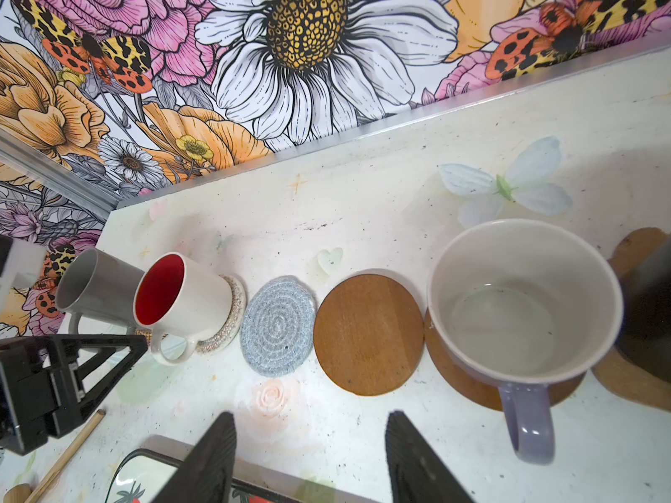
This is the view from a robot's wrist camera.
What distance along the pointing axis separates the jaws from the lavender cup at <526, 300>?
12.1 centimetres
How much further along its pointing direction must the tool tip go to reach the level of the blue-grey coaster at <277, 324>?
20.3 centimetres
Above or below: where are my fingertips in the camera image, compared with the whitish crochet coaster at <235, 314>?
below
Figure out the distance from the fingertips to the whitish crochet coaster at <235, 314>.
28.5 centimetres
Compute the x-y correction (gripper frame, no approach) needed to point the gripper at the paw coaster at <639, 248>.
right by 25.0 centimetres / up by 0.4 centimetres
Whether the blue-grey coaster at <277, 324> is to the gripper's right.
no
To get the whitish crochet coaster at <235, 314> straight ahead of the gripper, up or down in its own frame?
down
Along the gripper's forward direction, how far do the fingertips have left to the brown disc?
15.2 centimetres
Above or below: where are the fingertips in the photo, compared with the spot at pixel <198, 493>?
above
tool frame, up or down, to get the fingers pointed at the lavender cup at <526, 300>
down
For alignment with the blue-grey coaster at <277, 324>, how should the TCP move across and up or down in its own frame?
left by 3.5 centimetres / down by 11.7 centimetres
